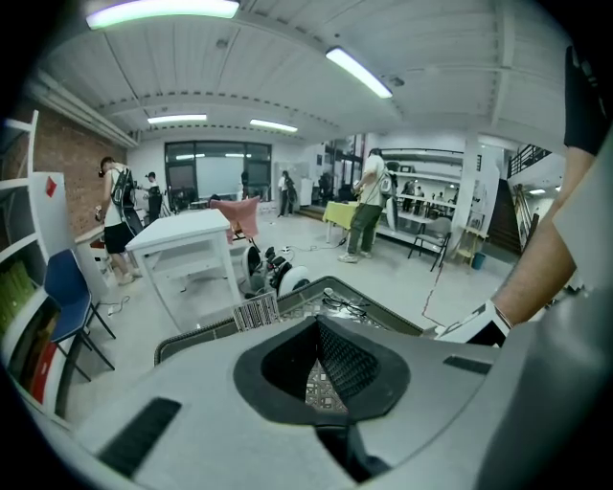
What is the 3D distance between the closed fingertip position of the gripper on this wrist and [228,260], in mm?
900

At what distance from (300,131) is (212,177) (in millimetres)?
3137

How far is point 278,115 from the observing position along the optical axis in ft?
9.224

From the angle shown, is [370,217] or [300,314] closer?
[300,314]

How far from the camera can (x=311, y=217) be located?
464.9 centimetres

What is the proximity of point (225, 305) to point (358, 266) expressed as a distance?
166.6 centimetres

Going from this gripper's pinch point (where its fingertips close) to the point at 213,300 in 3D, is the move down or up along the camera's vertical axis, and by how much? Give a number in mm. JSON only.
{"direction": "down", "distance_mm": 494}

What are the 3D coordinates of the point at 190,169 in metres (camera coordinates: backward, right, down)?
(-3.289, -3.671, -2.270)

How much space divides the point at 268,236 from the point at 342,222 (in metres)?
1.488

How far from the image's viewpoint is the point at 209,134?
317.8cm

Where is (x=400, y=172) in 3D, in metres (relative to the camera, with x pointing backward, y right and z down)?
(-2.405, 1.715, -1.421)

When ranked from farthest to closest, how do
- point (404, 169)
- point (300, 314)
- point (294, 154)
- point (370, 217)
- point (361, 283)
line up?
point (294, 154) → point (404, 169) → point (370, 217) → point (361, 283) → point (300, 314)

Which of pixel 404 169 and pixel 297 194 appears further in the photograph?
pixel 297 194

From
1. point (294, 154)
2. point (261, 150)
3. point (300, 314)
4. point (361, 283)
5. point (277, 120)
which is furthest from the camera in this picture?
point (294, 154)

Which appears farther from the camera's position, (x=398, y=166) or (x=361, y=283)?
(x=398, y=166)

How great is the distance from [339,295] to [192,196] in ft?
17.115

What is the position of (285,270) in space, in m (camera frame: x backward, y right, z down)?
(-1.185, -0.223, 0.209)

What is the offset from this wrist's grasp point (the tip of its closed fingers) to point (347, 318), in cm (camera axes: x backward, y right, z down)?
(-29.2, 9.5, 16.5)

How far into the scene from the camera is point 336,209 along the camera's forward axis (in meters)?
2.355

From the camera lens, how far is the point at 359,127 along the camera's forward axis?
3.270 meters

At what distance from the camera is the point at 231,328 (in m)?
0.329

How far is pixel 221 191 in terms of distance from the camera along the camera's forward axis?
4.163 m

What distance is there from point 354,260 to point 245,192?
2.396 metres

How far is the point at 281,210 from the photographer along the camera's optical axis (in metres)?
4.816

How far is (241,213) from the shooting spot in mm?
1698

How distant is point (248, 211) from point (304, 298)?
64.62 inches

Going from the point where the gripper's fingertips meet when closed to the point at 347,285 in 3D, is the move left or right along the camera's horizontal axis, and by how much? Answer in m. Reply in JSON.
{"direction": "right", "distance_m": 0.120}
